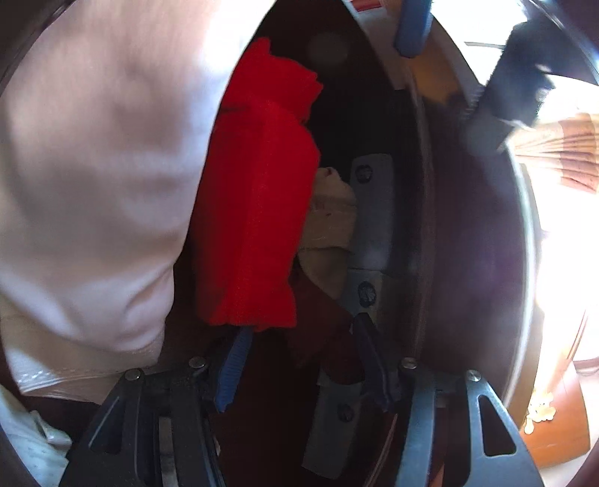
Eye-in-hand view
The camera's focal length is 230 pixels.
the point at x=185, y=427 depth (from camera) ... 4.0 centimetres.
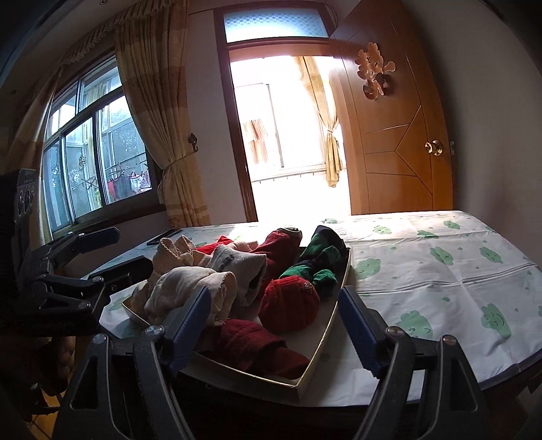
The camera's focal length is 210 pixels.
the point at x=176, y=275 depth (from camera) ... 20.3 centimetres.
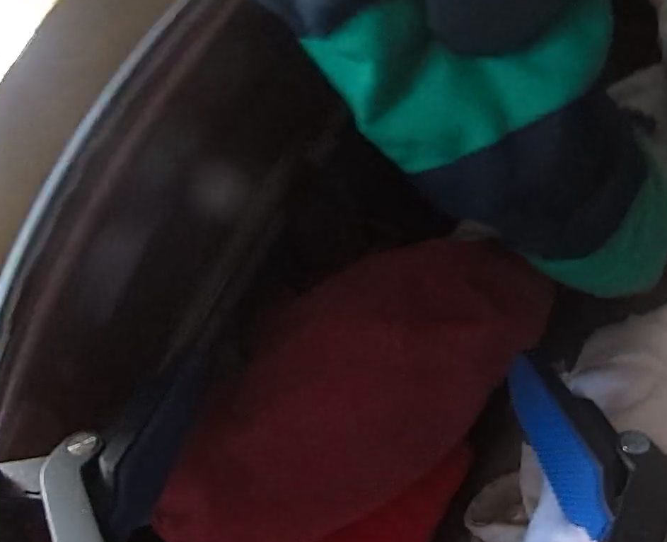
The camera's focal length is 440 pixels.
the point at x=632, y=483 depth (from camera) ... 6.0 centimetres.
